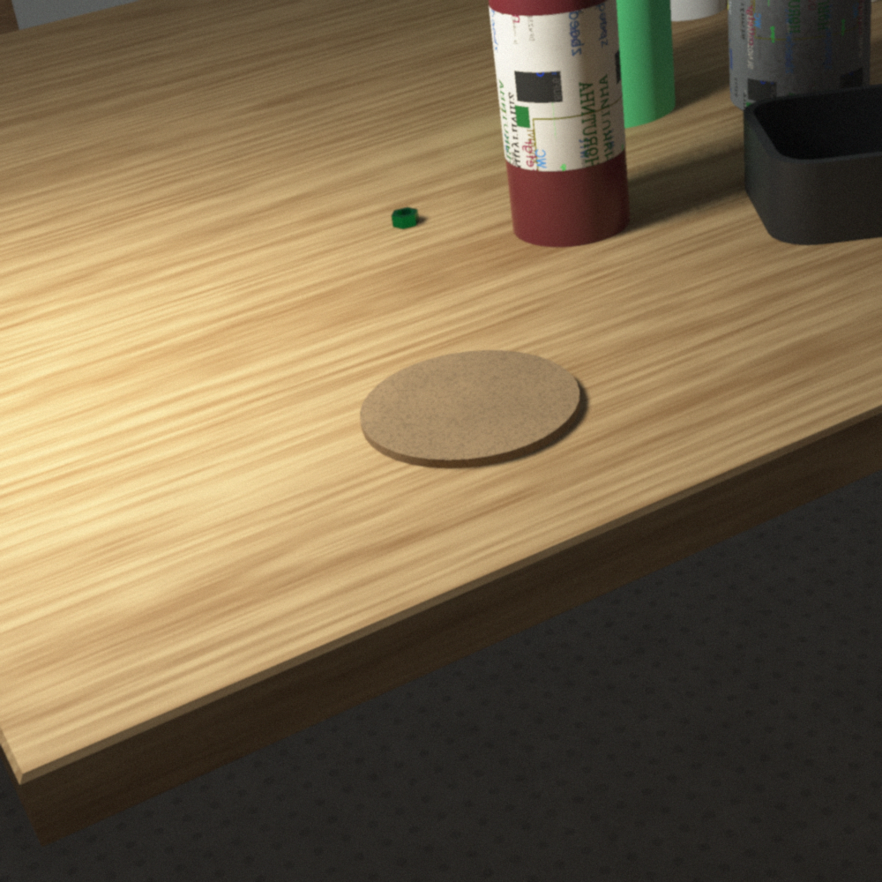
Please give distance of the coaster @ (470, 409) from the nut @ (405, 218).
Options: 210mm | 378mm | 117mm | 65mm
210mm
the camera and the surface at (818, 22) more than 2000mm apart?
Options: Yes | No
No
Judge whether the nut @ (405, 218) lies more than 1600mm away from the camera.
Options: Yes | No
No
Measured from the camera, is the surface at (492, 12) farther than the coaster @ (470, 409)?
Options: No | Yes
Yes
